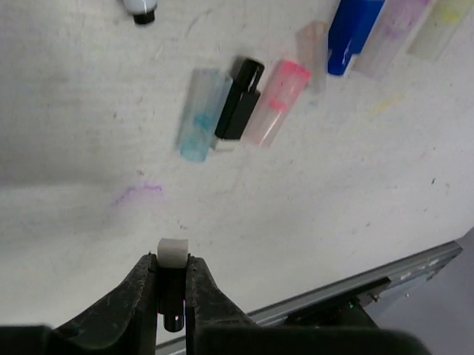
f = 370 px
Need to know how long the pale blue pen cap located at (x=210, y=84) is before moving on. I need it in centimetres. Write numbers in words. four centimetres
